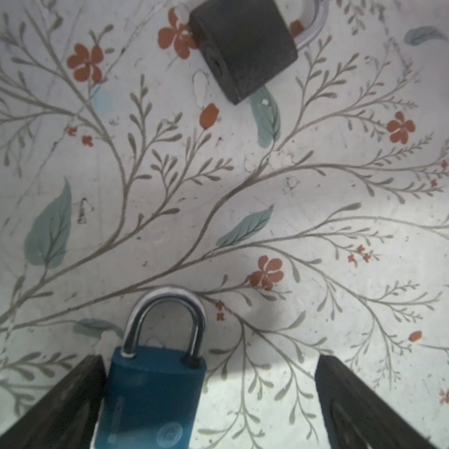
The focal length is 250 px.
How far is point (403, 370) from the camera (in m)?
0.14
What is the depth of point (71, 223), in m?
0.10
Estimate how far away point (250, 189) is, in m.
0.11
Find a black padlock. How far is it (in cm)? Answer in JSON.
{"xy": [243, 47], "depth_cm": 8.9}
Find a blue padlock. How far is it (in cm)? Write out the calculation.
Location: (149, 396)
Edges: (111, 363), (202, 382)
Apparent size = sqrt((202 - 111)^2 + (382 - 363)^2) = 93 px
Actual size: about 3.6 cm
Distance = focal length * actual size / apparent size = 250 * 3.6 / 93 = 9.7 cm
